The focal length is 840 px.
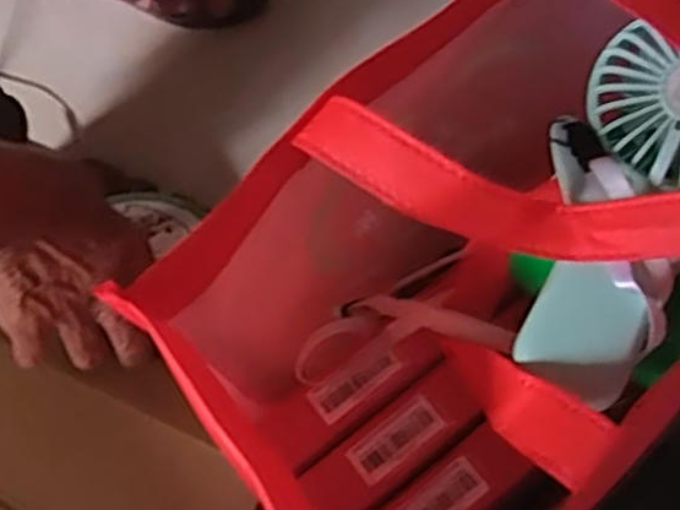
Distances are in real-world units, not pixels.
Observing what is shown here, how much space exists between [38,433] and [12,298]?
3.80 inches

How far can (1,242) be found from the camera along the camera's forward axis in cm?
42.1

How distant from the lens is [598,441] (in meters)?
0.252

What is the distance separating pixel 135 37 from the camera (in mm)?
752

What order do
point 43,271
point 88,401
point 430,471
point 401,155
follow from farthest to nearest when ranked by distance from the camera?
1. point 88,401
2. point 43,271
3. point 430,471
4. point 401,155

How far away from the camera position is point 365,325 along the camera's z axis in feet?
1.348

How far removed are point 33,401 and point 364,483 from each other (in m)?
0.216

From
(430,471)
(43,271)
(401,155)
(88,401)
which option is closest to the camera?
(401,155)

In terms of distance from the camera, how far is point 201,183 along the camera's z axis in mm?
653

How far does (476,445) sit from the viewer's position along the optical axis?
0.384m

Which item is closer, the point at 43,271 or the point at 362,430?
the point at 362,430

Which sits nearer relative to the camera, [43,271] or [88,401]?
[43,271]

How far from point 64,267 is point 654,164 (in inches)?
11.44

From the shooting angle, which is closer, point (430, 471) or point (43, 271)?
point (430, 471)

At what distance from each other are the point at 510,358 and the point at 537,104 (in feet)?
0.620

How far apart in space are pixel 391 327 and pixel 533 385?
0.412 feet

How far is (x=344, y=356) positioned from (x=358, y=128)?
148 millimetres

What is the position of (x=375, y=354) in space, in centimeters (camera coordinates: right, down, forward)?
(2.0, 4.8, 41.0)

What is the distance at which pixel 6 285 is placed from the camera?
0.440 m

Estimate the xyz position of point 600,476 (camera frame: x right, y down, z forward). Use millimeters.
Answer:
(80, 67, 248)

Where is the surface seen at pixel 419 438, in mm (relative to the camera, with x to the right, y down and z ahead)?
(39, 86, 394)

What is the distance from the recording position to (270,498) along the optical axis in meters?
0.266

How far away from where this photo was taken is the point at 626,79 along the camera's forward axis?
33.5 cm
